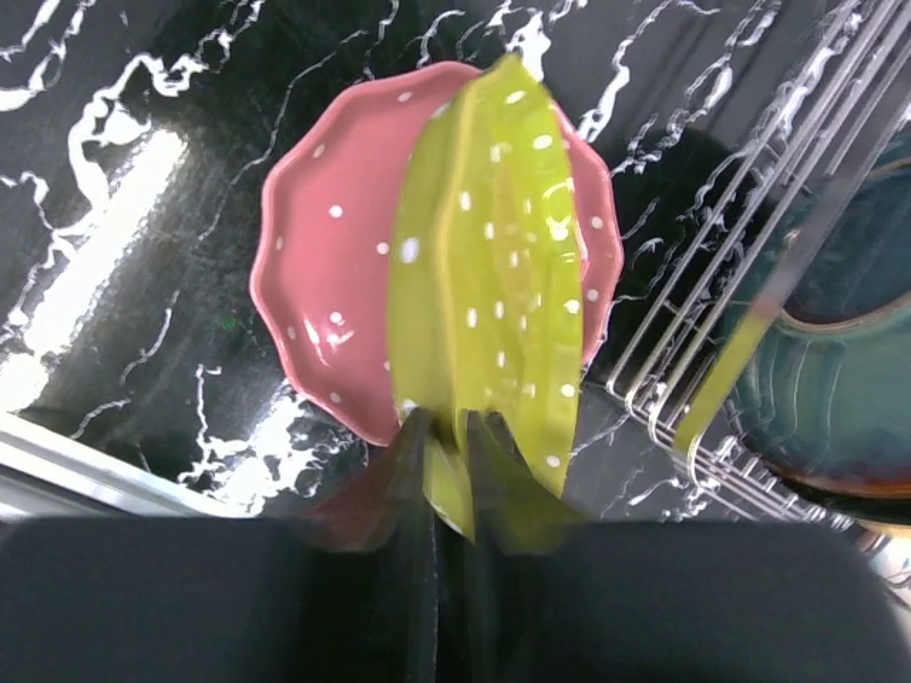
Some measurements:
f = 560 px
Depth reading at the dish rack at 846,103 (cm)? Round it. Tell me briefly. -> Depth: 37 centimeters.
Please check if the fingers are aligned to the pink plate at 330,192 within 4 centimeters. -> nope
Please tell me the depth of the pink plate at 330,192 as seen from the camera. Measure in cm. Round it. Tell me briefly. -> About 27 centimeters.
From the wrist camera, does the dish rack at 846,103 show up left or right of the gripper? Tell me briefly. -> Right!
